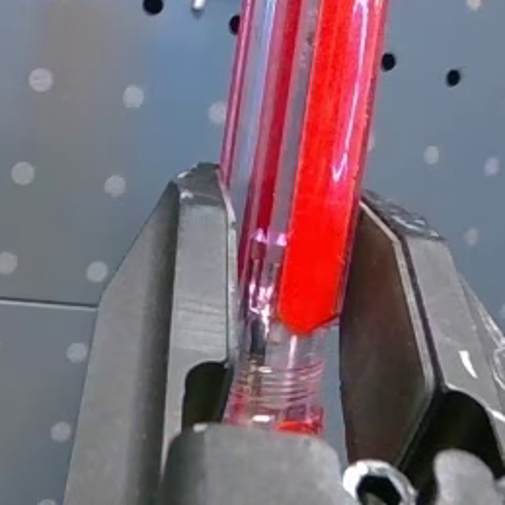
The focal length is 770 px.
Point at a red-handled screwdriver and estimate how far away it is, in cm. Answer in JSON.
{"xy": [309, 112], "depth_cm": 15.7}
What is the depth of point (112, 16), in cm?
20.7
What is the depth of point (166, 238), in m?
0.149
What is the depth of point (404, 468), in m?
0.123
